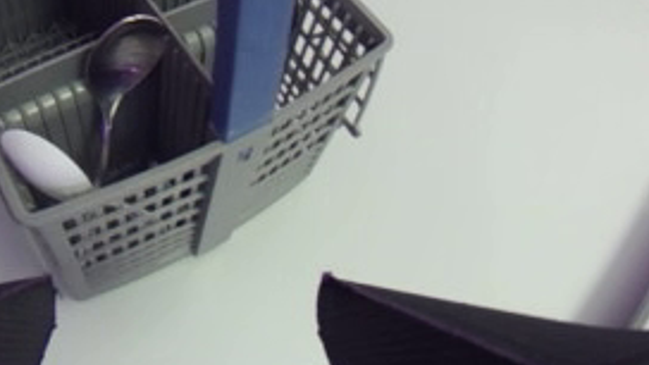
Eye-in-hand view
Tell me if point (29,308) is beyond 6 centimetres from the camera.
Yes.
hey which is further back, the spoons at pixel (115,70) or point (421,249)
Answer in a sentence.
Checking the spoons at pixel (115,70) against point (421,249), the farther from the camera turns out to be point (421,249).
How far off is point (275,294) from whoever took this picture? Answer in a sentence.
The distance from the camera to point (275,294) is 26.9 centimetres.
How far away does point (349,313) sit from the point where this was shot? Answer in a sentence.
Point (349,313) sits 9.9 centimetres from the camera.
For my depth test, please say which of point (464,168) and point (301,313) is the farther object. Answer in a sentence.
Between point (464,168) and point (301,313), the greater distance from the camera belongs to point (464,168).
